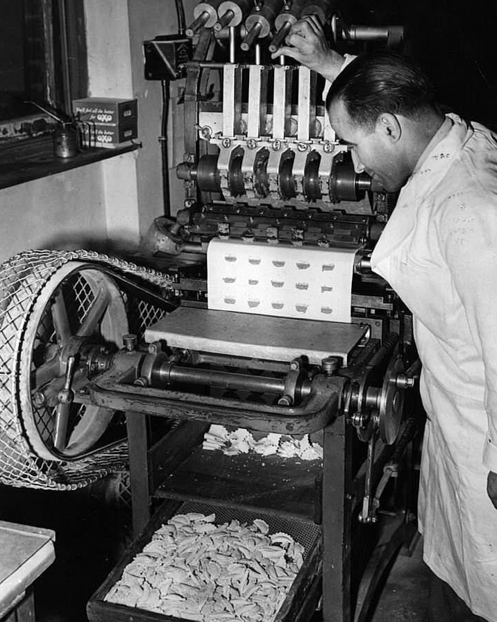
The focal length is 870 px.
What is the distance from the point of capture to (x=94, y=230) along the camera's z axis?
115 inches

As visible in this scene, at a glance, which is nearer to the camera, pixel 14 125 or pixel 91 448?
pixel 91 448

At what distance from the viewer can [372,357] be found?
1.99 meters

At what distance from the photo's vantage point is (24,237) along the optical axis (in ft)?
8.32

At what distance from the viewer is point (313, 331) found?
6.73 ft

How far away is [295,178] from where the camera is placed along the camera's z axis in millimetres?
2175

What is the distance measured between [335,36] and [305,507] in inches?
47.6

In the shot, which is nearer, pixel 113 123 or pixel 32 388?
pixel 32 388

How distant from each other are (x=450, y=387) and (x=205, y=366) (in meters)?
0.90

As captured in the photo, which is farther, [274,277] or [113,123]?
[113,123]

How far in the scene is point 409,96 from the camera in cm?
166

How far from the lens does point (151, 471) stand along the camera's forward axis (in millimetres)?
2119

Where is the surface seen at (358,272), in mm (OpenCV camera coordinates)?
(265, -93, 2106)

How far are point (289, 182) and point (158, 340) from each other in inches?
20.7

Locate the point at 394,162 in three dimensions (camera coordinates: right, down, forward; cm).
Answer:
(29, -29, 171)

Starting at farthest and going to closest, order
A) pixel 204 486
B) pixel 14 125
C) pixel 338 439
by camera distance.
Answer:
pixel 14 125 → pixel 204 486 → pixel 338 439

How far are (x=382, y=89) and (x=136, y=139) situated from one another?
4.86 ft

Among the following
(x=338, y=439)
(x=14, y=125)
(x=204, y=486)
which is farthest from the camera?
(x=14, y=125)

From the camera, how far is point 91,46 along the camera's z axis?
9.39ft

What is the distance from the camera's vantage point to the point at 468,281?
157 centimetres

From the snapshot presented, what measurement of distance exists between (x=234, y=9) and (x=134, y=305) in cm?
106

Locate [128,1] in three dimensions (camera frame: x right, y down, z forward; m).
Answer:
(-0.39, -1.00, 2.78)

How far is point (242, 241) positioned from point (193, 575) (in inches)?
32.0
